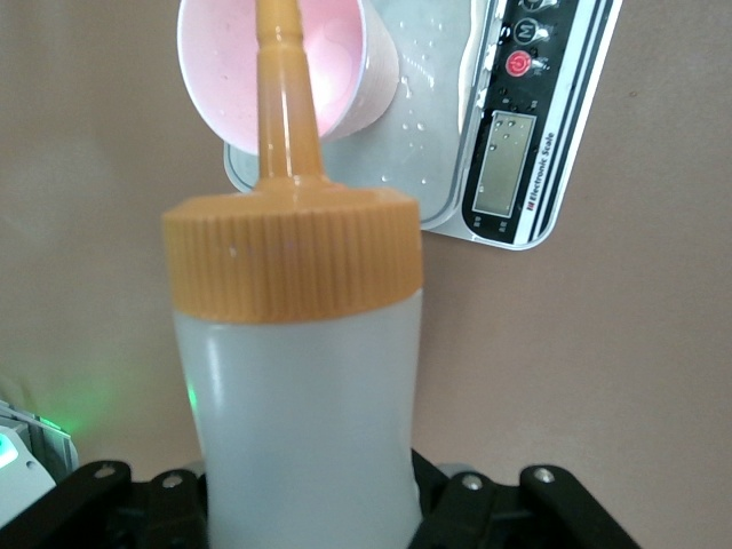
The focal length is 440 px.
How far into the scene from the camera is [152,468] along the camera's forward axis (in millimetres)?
456

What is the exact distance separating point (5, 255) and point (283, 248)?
0.493 metres

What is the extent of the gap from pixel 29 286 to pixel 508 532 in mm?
493

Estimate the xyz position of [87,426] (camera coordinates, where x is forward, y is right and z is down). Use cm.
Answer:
(46.9, -30.1, 16.0)

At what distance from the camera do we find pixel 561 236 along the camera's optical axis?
0.855ft

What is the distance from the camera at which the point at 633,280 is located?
256mm

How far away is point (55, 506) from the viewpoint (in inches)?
3.57

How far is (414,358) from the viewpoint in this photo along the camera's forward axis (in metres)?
0.306

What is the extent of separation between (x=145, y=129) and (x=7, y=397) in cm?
38.8

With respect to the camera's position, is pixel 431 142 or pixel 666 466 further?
pixel 666 466

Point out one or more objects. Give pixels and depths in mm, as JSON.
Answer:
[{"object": "sauce", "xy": [301, 390], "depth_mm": 74}]

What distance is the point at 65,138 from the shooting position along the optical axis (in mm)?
354

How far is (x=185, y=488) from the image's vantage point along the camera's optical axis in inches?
4.22

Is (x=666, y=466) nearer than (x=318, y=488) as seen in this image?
No

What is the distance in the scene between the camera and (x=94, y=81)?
32.8 centimetres

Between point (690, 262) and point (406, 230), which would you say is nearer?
point (406, 230)

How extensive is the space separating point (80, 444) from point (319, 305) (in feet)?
1.800

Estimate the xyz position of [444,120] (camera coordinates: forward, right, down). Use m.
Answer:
(0.227, 0.039, -0.080)
